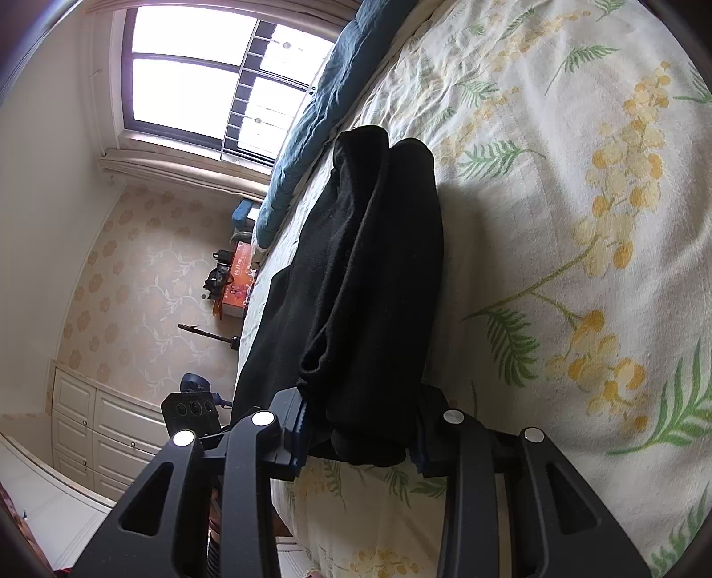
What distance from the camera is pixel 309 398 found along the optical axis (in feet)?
0.297

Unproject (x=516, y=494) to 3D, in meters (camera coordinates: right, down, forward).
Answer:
(0.043, 0.053, 0.051)

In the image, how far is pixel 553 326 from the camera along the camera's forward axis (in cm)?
7.6

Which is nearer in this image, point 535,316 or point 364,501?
point 535,316

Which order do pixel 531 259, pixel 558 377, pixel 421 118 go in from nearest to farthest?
1. pixel 558 377
2. pixel 531 259
3. pixel 421 118

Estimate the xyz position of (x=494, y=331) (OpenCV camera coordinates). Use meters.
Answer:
(0.054, 0.013, 0.100)

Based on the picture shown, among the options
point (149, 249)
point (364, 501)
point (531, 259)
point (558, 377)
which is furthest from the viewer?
point (149, 249)

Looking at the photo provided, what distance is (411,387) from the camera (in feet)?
0.280

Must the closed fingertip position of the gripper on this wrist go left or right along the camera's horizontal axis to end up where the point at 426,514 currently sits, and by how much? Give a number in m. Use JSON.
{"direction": "right", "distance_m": 0.029}

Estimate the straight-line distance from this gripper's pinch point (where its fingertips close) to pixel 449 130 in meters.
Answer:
0.178

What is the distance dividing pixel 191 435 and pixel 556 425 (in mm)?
114

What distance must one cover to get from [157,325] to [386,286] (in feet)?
7.748

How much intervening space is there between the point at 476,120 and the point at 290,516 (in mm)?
415

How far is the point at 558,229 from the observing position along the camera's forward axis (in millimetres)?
80

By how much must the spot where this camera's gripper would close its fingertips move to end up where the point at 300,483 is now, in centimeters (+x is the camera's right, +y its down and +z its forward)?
(-6.2, 15.4, 10.2)

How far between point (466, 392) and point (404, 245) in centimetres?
6.5

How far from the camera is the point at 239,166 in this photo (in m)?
1.778

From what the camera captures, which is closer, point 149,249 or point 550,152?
point 550,152

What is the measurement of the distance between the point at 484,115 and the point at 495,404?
0.165 m

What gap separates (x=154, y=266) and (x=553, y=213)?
2.558 meters

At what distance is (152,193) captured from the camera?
1933 mm

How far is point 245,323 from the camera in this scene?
1166 mm

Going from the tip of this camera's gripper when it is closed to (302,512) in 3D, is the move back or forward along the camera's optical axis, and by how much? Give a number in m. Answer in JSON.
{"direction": "forward", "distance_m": 0.081}

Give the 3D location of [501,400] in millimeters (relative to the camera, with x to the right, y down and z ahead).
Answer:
(52, 38, 87)

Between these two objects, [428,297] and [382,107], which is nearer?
[428,297]

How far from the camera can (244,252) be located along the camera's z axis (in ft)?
6.319

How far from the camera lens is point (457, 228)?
135mm
